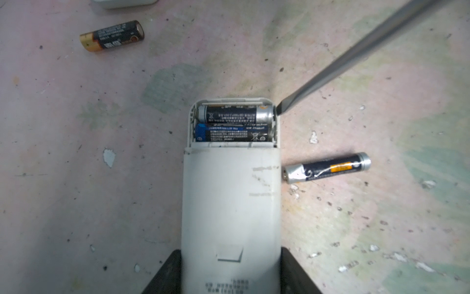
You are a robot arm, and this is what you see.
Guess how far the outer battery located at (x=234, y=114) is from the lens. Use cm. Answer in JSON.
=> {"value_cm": 9.4}
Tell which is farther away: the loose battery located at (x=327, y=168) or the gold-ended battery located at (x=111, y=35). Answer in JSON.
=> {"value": "gold-ended battery"}
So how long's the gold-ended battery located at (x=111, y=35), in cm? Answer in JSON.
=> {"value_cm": 4.5}
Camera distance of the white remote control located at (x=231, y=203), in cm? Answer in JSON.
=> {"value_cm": 8.5}
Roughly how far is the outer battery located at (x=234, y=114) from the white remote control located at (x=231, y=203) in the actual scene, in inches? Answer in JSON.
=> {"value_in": 1.8}
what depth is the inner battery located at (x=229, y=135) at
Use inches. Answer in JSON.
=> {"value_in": 3.7}
